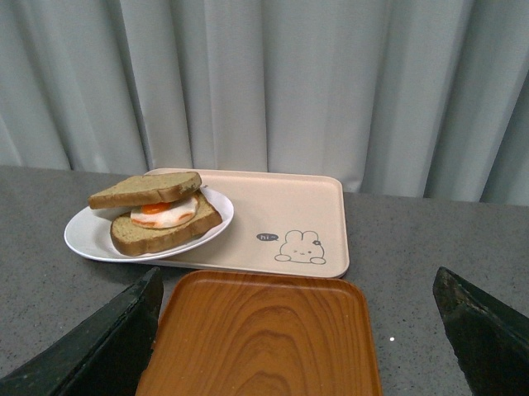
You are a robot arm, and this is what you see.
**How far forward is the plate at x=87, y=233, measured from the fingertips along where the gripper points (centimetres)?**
Approximately 29.1 cm.

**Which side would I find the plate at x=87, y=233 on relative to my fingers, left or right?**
Left for the plate at x=87, y=233.

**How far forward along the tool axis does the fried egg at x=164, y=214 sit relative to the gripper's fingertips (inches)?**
Close to 11.0 in.

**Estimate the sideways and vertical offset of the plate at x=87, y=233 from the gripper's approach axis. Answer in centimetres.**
You'd move 25.4 cm left and 19.3 cm down.

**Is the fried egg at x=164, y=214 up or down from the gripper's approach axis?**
The gripper should go down.

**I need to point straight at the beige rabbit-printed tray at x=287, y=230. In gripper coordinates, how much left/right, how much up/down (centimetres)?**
You'd move 2.4 cm right and 21.5 cm down.

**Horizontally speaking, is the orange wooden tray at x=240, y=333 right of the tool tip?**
No

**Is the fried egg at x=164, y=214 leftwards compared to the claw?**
Yes

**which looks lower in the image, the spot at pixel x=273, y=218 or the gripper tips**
The gripper tips are lower in the image.

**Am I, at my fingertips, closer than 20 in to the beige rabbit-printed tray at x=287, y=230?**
Yes

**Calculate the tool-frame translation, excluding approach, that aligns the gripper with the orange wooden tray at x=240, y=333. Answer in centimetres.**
Shift 3.5 cm left and 22.1 cm down.

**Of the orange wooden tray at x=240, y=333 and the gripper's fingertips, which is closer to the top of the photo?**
The gripper's fingertips are nearer the top of the photo than the orange wooden tray at x=240, y=333.

